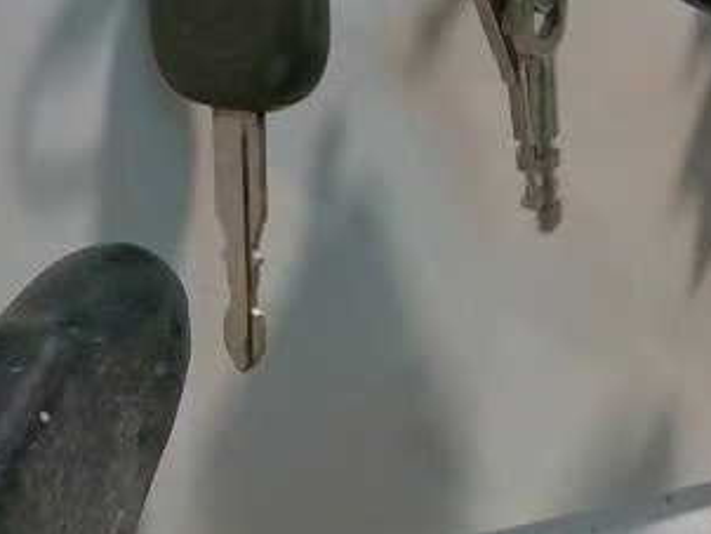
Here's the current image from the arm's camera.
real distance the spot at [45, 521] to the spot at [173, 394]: 3.1 centimeters.
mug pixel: Mug not found.
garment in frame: False.
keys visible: True.
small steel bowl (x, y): Not found.
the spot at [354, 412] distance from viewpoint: 19.9 centimeters.
